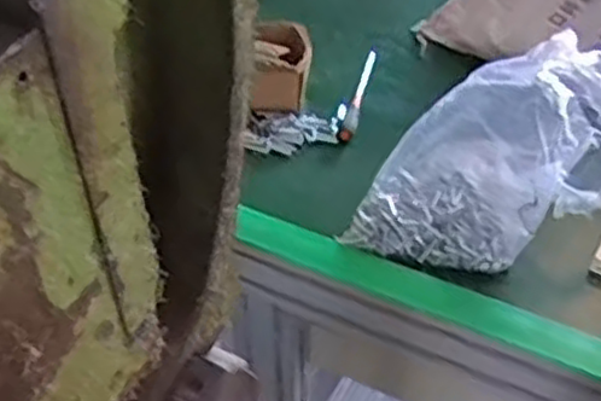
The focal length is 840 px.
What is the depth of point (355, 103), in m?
0.98
